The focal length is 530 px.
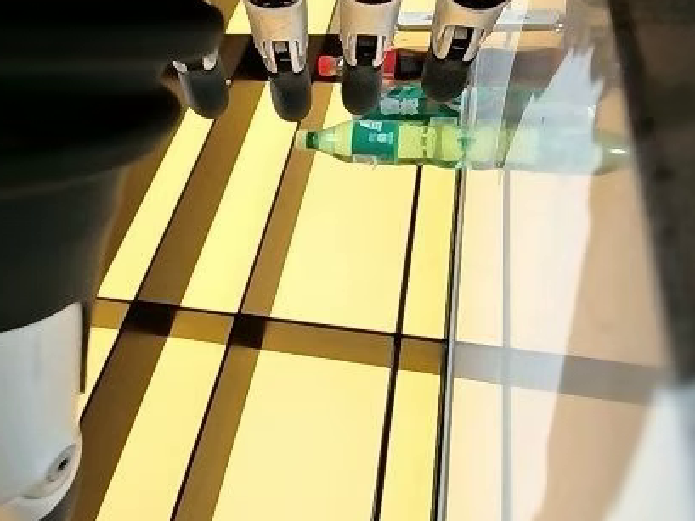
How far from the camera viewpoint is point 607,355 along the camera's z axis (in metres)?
0.080

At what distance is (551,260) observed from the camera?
13.7cm

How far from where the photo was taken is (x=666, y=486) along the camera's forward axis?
2.55 inches

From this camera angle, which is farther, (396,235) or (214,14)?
(396,235)

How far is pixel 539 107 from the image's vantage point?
0.577 ft

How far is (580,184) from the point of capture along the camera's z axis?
4.02 inches

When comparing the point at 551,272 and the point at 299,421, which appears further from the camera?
the point at 299,421

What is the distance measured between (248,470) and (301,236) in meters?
0.323

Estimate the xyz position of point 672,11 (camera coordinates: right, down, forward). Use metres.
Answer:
(0.047, -0.036, 0.081)

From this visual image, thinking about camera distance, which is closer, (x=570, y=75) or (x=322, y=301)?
(x=570, y=75)

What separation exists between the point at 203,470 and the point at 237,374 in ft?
0.400

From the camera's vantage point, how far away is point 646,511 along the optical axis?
0.071m

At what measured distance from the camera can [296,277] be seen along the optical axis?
0.751 meters

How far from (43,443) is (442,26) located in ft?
0.432

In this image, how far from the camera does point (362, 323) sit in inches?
27.92

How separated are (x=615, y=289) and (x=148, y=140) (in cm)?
6.5

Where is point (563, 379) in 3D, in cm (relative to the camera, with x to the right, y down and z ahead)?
(4.4, 2.5, 11.6)
